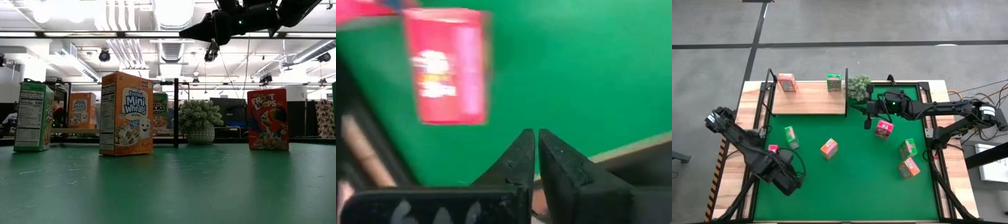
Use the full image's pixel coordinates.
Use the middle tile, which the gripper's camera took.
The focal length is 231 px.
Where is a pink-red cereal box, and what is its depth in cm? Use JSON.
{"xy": [444, 64], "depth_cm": 14.1}
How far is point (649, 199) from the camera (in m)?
0.035
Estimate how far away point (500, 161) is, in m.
0.072
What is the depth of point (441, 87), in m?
0.146
